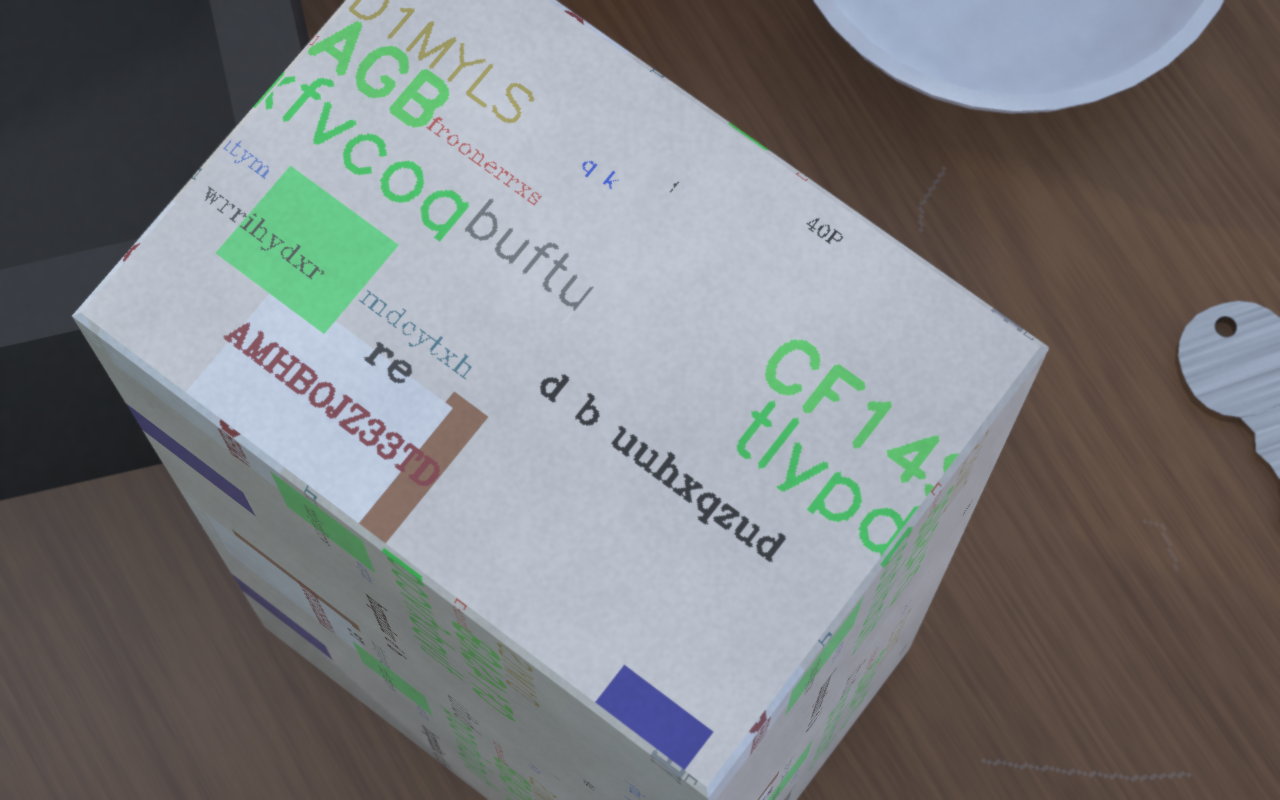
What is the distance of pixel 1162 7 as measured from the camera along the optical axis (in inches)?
19.44

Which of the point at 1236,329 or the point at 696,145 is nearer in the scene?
the point at 696,145

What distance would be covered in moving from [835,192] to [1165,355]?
0.066 metres

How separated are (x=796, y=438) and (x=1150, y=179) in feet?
0.687

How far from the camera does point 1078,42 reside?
50.0 cm

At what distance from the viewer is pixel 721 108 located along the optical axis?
502mm

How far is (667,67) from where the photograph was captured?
0.504 m

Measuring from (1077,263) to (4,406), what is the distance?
0.623 ft

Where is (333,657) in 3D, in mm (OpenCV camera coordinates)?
(-49, 41, 438)

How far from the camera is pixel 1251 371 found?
0.484 metres

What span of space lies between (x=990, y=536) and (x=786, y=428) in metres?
0.178

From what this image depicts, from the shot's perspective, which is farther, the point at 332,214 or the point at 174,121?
the point at 174,121

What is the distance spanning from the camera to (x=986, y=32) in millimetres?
502

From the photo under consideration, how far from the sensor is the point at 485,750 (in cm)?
40.4

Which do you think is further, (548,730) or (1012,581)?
(1012,581)

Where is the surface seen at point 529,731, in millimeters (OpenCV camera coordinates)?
(-14, 42, 351)

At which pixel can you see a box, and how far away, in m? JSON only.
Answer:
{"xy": [558, 406], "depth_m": 0.308}

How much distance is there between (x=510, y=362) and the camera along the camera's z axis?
1.017 feet
